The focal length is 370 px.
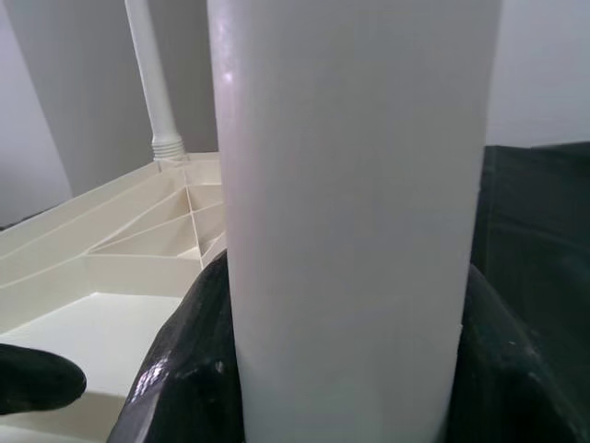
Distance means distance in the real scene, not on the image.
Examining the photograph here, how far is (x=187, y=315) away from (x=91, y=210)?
12.68 inches

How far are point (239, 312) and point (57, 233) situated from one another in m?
0.301

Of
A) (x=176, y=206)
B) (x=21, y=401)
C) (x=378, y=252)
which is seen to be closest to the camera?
(x=378, y=252)

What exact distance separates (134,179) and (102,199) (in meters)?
0.057

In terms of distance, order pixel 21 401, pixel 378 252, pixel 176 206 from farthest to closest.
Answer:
pixel 176 206
pixel 21 401
pixel 378 252

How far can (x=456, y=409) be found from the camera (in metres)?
0.060

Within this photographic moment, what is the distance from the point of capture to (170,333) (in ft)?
0.204

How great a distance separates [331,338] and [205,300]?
0.081 feet

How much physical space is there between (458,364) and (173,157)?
48.5 centimetres

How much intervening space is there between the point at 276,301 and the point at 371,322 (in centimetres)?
1.4

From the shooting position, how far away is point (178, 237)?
11.51 inches

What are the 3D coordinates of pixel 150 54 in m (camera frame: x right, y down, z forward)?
(-0.192, -0.213, 0.488)

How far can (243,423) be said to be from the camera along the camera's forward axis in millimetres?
63

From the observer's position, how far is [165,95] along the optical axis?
51.0cm

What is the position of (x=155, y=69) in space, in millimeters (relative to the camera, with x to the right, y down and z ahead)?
(-188, -196, 495)

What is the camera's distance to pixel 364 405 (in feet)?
0.184

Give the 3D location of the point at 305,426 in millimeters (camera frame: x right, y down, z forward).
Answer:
(2, 33, 58)

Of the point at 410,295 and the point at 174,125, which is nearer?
the point at 410,295

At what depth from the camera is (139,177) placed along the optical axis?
0.423 metres

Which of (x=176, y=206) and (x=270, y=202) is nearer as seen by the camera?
(x=270, y=202)

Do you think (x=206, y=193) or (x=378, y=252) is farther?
(x=206, y=193)

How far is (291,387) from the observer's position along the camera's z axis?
5.6 cm

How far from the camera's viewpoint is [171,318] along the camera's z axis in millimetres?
67
